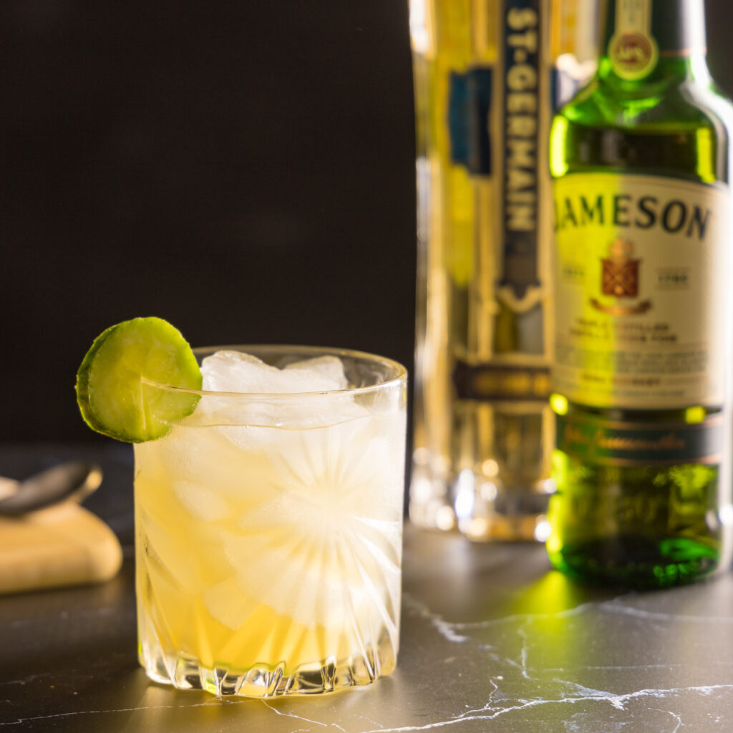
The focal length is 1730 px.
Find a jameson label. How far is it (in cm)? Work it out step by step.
Position in the image: (641, 292)
Opposite edges: (634, 175), (645, 408)
Span in pixels = √((645 − 634)² + (408 − 175)²) = 233 px
Real span ≈ 8.2 cm
Distance = focal length × real span / span in pixels = 1730 × 8.2 / 233 = 60.9 cm
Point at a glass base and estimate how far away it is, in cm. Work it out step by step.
Position in the image: (270, 675)
Opposite edges: (149, 675), (393, 668)
Span in pixels = √((393 − 149)² + (675 − 668)²) = 244 px
Real span ≈ 7.6 cm
Distance = focal length × real span / span in pixels = 1730 × 7.6 / 244 = 53.9 cm
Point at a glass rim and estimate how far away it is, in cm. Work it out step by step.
Position in the image: (294, 350)
Opposite edges: (142, 379), (406, 370)
Span in pixels = √((406 − 142)² + (379 − 370)²) = 264 px
Real span ≈ 8.6 cm
Distance = focal length × real span / span in pixels = 1730 × 8.6 / 264 = 56.4 cm
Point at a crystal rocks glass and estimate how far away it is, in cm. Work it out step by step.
Position in the image: (275, 533)
Opposite edges: (222, 692), (334, 348)
Span in pixels = √((334 − 222)² + (692 − 348)²) = 362 px
Real span ≈ 11.0 cm
Distance = focal length × real span / span in pixels = 1730 × 11.0 / 362 = 52.6 cm
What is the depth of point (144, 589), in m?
0.546
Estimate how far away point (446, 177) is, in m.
0.693
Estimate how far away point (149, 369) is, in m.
0.528
